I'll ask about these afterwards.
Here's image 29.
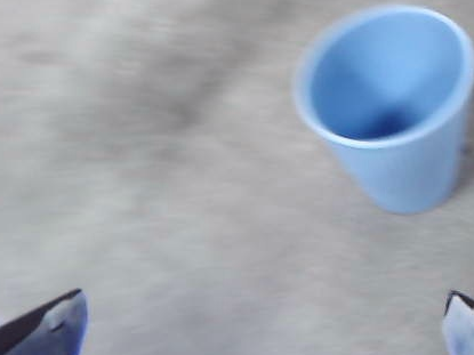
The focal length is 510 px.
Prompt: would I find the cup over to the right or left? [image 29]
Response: right

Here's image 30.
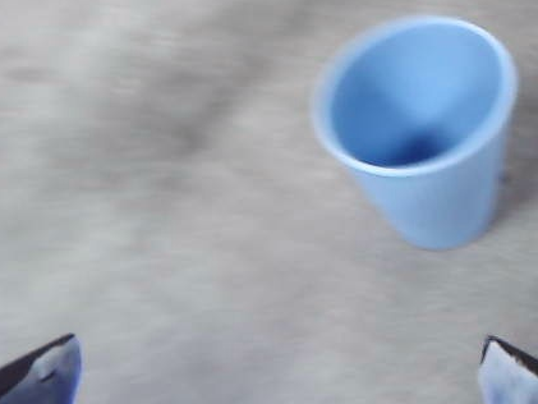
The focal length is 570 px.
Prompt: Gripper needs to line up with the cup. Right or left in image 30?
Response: right

